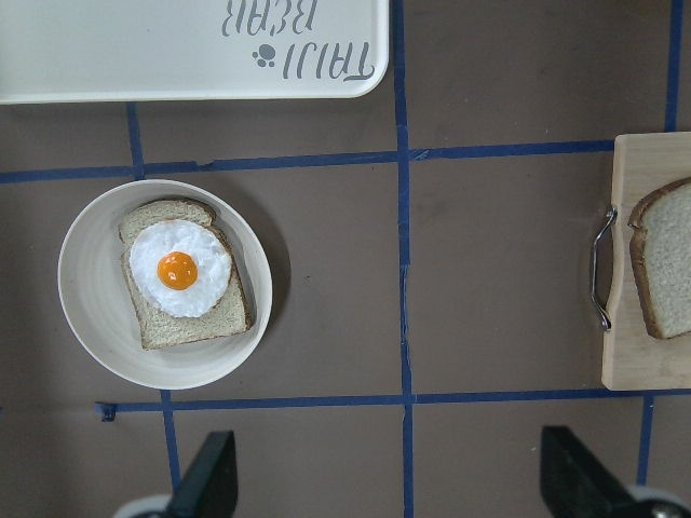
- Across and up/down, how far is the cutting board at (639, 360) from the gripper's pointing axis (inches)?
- right: 10.3 in, down: 2.8 in
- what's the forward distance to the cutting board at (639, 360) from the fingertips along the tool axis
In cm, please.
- 30.4 cm
